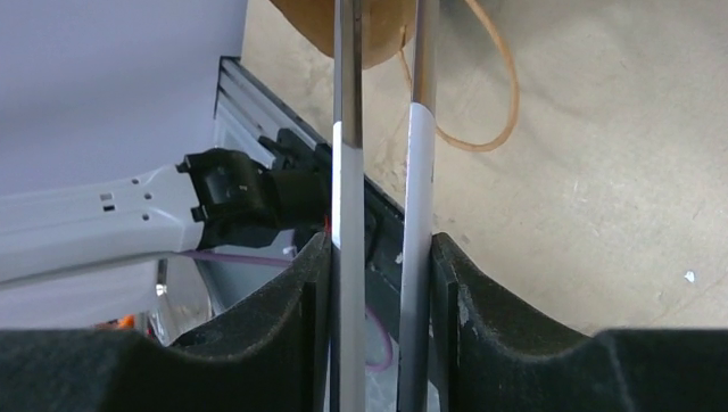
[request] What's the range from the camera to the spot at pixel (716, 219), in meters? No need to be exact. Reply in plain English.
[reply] The distance from the camera to the spot at pixel (716, 219) is 0.25 m.
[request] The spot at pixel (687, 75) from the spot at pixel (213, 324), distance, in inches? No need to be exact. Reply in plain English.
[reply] The distance of the spot at pixel (687, 75) from the spot at pixel (213, 324) is about 11 in.
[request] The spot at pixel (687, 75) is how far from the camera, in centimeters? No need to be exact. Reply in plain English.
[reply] The depth of the spot at pixel (687, 75) is 25 cm.
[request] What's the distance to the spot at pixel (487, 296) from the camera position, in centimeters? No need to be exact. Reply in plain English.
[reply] The spot at pixel (487, 296) sits 9 cm from the camera.
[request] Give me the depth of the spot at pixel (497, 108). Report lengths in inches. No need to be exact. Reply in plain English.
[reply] The spot at pixel (497, 108) sits 14 in from the camera.
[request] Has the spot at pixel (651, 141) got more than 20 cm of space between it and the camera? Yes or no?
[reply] yes
